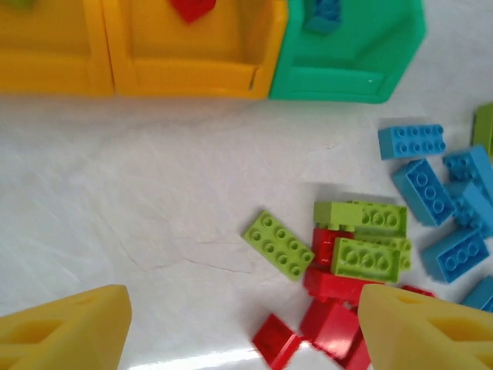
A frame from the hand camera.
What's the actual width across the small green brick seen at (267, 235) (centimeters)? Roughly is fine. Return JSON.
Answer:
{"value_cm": 3}
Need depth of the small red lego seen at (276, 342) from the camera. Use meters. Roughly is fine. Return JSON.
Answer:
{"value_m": 0.24}
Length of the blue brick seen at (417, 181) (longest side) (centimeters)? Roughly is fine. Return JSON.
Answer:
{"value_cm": 7}
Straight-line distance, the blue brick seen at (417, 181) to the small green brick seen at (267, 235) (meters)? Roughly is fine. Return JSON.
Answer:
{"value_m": 0.16}
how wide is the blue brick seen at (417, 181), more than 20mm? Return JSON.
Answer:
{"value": true}
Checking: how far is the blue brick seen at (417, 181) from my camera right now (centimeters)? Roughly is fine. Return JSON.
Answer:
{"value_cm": 30}
